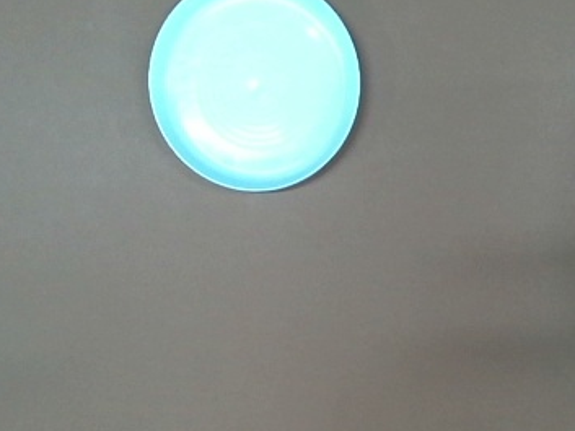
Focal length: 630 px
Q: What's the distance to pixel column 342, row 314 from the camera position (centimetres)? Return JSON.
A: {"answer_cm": 58.9}
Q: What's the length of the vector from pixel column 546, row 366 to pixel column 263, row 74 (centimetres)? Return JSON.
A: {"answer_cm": 37.7}
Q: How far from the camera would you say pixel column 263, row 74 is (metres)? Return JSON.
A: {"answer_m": 0.582}
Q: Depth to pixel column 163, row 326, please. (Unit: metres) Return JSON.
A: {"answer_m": 0.611}
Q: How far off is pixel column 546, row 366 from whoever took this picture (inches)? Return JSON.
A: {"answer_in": 22.3}
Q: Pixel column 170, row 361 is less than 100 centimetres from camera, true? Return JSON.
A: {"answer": true}
